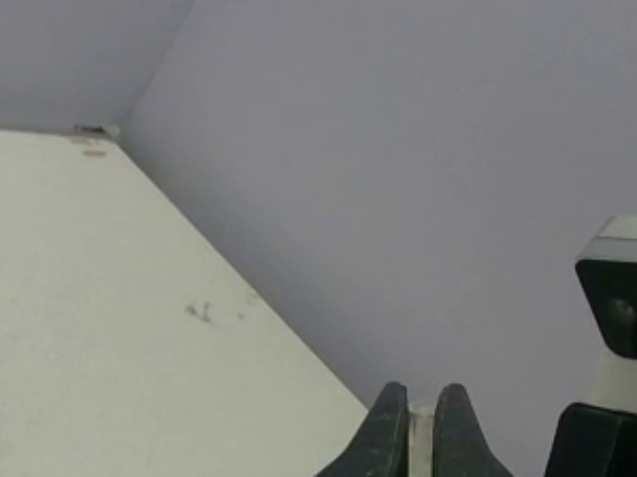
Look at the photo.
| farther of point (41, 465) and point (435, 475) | point (41, 465) |
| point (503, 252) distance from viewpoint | 0.758 m |
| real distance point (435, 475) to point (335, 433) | 0.639 m |
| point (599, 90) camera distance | 0.710 m |
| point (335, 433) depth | 0.725 m |
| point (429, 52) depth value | 0.801 m |
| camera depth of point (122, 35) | 0.917 m |
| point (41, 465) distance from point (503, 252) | 0.427 m |
